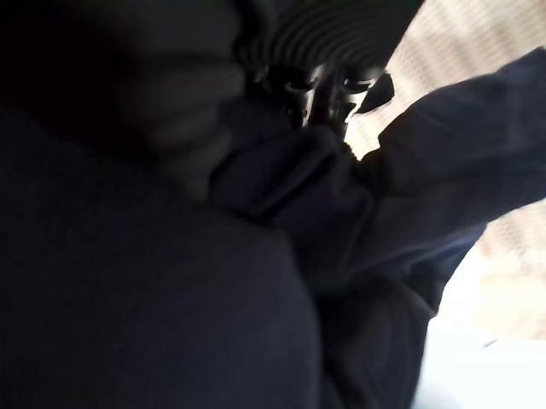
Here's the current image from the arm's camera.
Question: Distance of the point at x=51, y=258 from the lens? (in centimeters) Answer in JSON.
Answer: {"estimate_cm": 4.2}

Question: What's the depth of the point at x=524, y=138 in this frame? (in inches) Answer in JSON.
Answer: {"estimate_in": 3.1}

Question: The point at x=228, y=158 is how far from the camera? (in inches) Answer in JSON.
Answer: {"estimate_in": 2.7}

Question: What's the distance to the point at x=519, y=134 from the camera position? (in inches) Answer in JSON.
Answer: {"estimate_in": 3.1}

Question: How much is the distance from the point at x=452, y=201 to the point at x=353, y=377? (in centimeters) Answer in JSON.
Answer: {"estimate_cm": 5.8}

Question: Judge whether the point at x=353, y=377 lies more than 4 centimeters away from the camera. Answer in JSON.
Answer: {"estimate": true}

